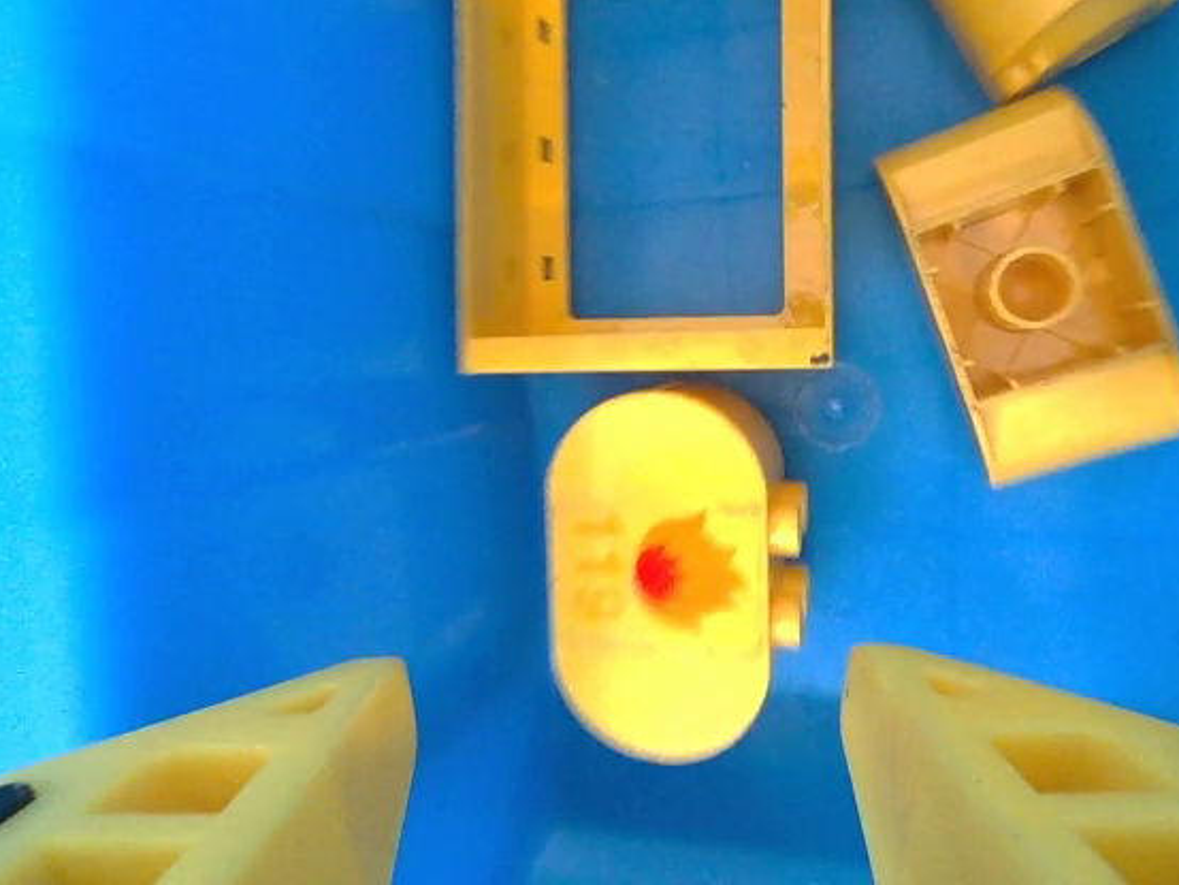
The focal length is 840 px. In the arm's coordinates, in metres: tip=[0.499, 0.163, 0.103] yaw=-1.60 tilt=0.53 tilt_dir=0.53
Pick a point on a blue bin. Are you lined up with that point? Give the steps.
Blue bin: pixel (222, 474)
Spot straight below the gripper: (708, 589)
Error right in the picture ≈ -0.046 m
Error up in the picture ≈ 0.025 m
Picture right, in the arm's axes = (cos(yaw), sin(yaw)) = (cos(-1.60), sin(-1.60)) = (-0.029, -1.000)
Picture up, in the arm's axes = (-sin(yaw), cos(yaw)) = (1.000, -0.029)
Move = error right · picture right + error up · picture up = -0.046 · (-0.029, -1.000) + 0.025 · (1.000, -0.029) = (0.026, 0.045) m
Goal = tip + move = (0.499, 0.163) + (0.026, 0.045) = (0.525, 0.208) m
Length of the move = √(0.026² + 0.045²) = 0.052 m
Lined up (within 0.02 m)? 0.052 ≥ 0.02, so no
